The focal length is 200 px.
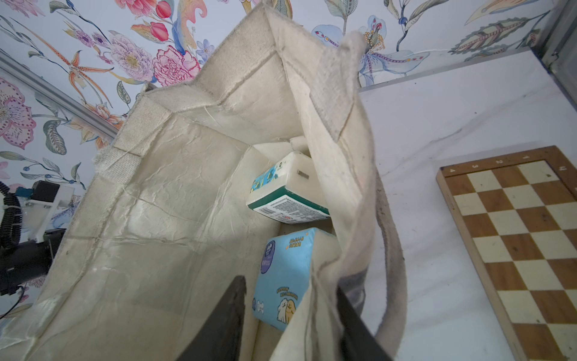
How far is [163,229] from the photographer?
0.266 m

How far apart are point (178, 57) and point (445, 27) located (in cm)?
57.9

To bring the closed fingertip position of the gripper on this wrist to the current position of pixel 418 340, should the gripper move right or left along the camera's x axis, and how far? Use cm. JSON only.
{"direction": "right", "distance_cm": 16.3}

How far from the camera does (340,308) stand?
7.1 cm

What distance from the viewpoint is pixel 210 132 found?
0.258 metres

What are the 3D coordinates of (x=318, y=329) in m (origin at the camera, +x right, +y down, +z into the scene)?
(0.013, 0.052, 0.072)

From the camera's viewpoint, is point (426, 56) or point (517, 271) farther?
point (426, 56)

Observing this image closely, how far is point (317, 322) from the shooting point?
7.3 cm

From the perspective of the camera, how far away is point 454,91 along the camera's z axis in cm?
36.7

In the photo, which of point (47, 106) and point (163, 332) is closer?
point (163, 332)

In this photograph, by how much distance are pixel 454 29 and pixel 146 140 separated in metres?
0.544

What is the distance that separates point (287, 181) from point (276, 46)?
0.127 meters

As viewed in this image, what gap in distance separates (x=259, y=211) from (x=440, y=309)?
0.262 m

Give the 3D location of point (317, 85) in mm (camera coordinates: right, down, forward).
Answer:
(19, -43, 107)

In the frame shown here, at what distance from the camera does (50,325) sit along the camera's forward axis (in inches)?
7.08

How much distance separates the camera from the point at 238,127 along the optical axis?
241 mm

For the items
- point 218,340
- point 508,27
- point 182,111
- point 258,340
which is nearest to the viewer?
point 218,340

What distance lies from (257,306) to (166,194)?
18.3cm

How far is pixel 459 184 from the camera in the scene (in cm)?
27.1

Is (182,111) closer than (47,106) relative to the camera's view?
Yes

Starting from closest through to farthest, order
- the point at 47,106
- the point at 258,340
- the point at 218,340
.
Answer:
the point at 218,340 → the point at 258,340 → the point at 47,106

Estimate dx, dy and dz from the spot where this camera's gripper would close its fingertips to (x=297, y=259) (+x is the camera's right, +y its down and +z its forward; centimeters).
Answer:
(1.7, 3.9, 13.0)

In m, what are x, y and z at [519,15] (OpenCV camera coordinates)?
(0.412, -0.252, 0.348)

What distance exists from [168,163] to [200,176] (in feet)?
0.161

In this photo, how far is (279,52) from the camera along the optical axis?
0.140 metres

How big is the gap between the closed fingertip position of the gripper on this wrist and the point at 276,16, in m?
0.142

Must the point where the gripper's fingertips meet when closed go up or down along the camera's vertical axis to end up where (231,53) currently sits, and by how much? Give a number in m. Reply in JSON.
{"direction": "up", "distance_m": 0.130}
